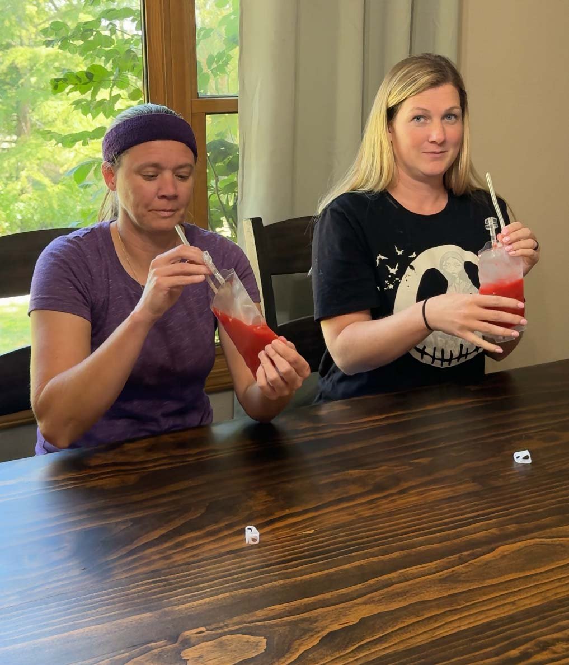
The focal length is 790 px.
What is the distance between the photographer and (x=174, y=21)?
2094 mm

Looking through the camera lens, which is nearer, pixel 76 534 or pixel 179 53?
pixel 76 534

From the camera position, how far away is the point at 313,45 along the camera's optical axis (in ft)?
6.91

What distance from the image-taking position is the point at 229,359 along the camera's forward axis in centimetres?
147

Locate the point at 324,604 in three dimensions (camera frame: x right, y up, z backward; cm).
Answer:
(4, -26, -76)

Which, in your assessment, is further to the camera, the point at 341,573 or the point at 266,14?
the point at 266,14

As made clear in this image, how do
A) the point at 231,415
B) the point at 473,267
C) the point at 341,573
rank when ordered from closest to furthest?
the point at 341,573 → the point at 473,267 → the point at 231,415

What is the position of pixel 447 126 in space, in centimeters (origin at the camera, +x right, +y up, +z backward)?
(34, 42, -162)

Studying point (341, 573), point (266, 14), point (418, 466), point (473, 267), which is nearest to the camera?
point (341, 573)

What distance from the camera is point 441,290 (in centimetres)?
162

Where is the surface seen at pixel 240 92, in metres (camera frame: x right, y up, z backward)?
(-0.11, 0.63, -2.06)

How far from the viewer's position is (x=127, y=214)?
1407 millimetres

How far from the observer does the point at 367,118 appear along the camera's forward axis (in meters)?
2.26

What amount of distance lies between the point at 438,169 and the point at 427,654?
1127 mm

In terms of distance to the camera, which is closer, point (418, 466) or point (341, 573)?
point (341, 573)

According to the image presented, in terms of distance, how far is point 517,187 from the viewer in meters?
2.70

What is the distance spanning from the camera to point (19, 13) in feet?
6.61

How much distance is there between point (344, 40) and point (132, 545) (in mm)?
1640

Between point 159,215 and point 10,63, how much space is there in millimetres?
981

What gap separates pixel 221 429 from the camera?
3.88 feet

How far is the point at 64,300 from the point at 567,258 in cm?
209

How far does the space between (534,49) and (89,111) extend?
58.4 inches

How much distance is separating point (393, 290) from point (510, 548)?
32.0 inches
